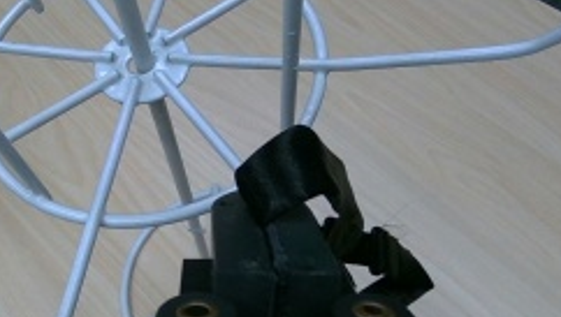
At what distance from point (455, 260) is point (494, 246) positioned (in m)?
0.026

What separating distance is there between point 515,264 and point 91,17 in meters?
0.372

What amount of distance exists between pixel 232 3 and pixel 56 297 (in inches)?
9.58

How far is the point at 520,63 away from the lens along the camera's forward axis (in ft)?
1.317

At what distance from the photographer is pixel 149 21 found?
0.149 meters

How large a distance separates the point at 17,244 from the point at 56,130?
0.305ft

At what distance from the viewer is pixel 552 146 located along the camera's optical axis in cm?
36.6

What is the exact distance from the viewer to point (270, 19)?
42.6cm

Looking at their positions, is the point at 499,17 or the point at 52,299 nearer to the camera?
the point at 52,299

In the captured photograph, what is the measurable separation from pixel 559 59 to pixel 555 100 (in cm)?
3.9

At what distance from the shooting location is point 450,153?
36.3 centimetres

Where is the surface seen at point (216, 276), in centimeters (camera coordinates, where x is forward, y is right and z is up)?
(7.9, -1.0, -1.9)

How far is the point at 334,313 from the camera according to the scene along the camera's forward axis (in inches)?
2.87

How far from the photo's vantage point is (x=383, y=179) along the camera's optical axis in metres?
0.353

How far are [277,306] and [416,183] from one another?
11.23 inches

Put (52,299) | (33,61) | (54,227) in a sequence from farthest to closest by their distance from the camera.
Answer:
(33,61)
(54,227)
(52,299)

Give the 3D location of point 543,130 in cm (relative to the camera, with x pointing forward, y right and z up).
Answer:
(37.3, 17.7, 1.8)

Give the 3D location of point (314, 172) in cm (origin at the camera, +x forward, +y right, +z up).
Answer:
(9.5, 0.6, -0.3)

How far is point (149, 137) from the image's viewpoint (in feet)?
1.202

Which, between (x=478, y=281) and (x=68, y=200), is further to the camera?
(x=68, y=200)

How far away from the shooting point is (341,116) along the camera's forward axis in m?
0.377

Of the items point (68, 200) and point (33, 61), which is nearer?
point (68, 200)

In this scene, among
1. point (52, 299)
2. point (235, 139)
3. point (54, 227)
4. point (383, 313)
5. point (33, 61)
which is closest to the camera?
point (383, 313)
